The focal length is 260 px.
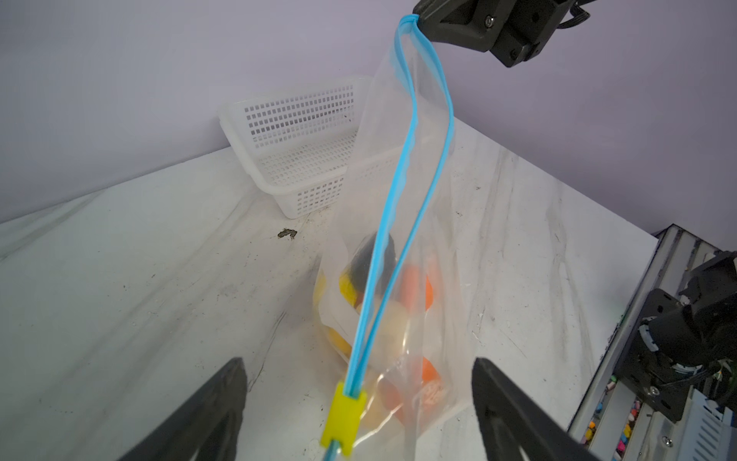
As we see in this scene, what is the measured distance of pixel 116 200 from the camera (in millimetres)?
456

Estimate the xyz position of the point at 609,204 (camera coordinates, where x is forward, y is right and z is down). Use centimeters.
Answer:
(60.6, 58.1, -4.8)

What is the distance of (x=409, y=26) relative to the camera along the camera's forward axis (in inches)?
7.31

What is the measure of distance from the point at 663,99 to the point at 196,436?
2.564 feet

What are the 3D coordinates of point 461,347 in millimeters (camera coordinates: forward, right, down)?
(348, 135, 151)

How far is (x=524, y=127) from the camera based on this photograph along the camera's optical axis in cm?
66.8

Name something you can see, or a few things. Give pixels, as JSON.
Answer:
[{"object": "yellow slider", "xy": [344, 415]}]

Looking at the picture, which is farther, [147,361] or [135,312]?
[135,312]

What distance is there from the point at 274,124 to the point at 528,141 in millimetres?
633

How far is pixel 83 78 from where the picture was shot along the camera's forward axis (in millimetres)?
396

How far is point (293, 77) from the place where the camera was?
0.601 metres

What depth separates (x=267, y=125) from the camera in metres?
0.540

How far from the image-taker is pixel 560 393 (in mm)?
330

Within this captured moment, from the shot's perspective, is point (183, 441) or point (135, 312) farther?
point (135, 312)

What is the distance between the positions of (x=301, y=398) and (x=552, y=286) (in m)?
0.416

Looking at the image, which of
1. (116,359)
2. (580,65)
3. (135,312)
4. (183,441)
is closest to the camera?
(183,441)

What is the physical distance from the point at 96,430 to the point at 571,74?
3.077 feet

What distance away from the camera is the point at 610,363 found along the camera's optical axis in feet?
1.179
